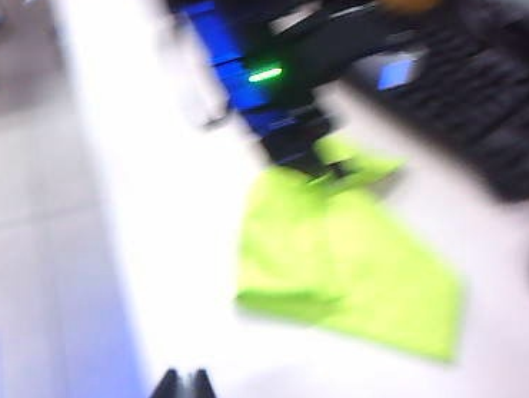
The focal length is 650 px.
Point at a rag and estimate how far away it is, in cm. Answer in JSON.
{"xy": [345, 261], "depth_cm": 58.8}
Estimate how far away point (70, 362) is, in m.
1.356
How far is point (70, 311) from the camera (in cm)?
144.9
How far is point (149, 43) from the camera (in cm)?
86.7
